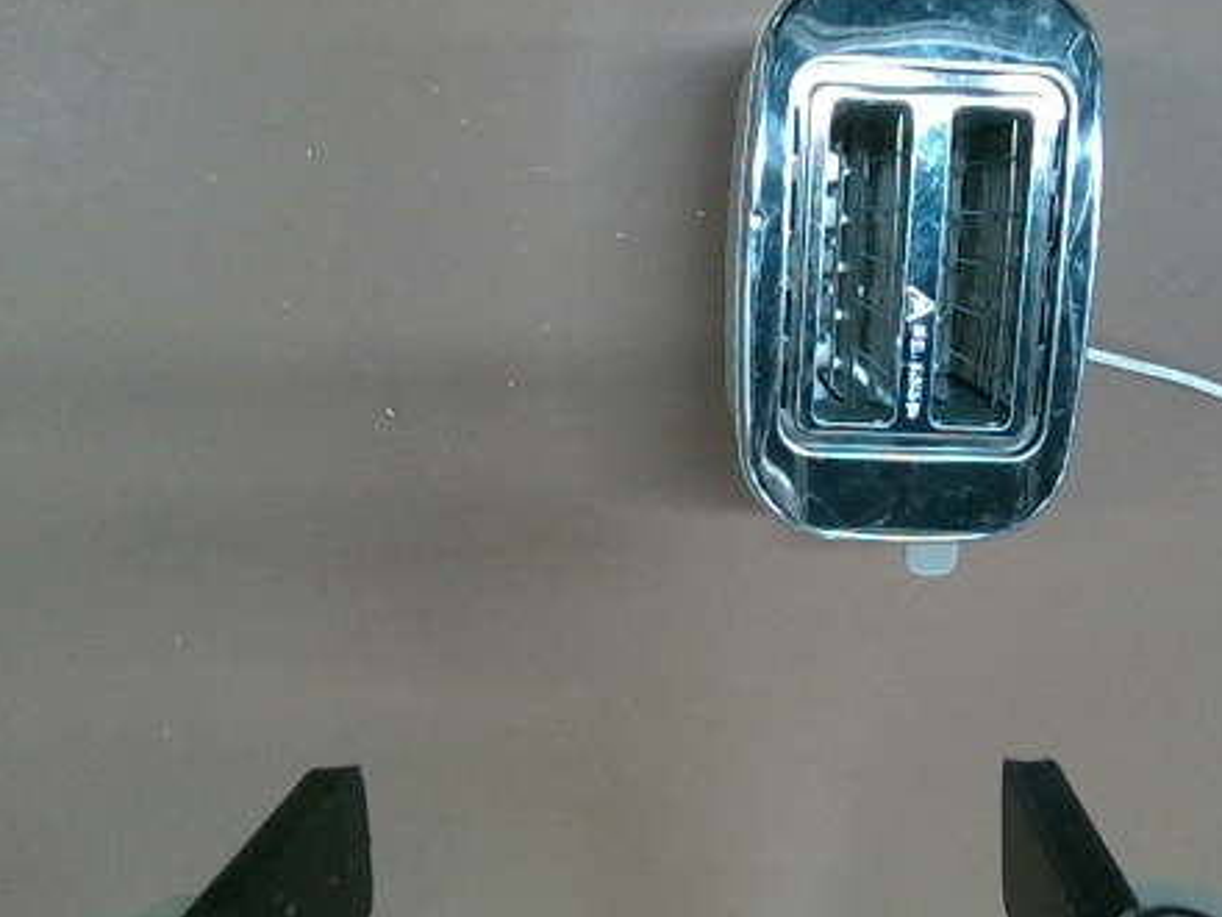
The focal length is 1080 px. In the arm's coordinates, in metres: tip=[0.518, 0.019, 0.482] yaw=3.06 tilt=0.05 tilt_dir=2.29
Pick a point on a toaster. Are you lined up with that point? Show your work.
Toaster: at (920, 123)
Going straight down, the gripper lands at: (698, 365)
Offset right in the image ≈ 0.095 m
Offset up in the image ≈ 0.125 m
Image right, in the arm's axes = (cos(yaw), sin(yaw)) = (cos(3.06), sin(3.06)) = (-0.997, 0.082)
Image up, in the arm's axes = (-sin(yaw), cos(yaw)) = (-0.082, -0.997)
Move = offset right × image right + offset up × image up = 0.095 × (-0.997, 0.082) + 0.125 × (-0.082, -0.997) = (-0.105, -0.117) m
Target = tip + move = (0.518, 0.019) + (-0.105, -0.117) = (0.413, -0.098) m
Distance to move = √((-0.105)² + (-0.117)²) = 0.157 m
Lined up (within 0.02 m)? 0.157 ≥ 0.02, so no
